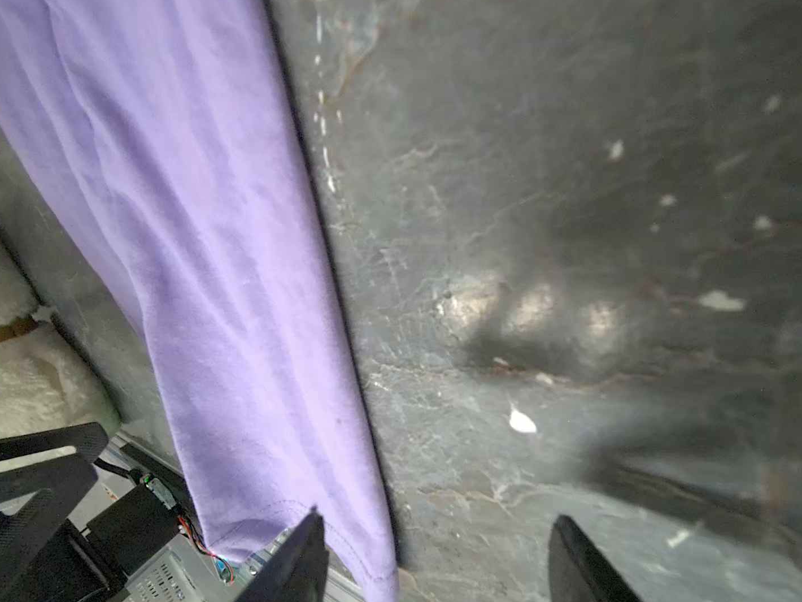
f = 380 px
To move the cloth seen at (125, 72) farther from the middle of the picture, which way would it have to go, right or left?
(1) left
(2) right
1

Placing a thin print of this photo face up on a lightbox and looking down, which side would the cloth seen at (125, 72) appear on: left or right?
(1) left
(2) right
1

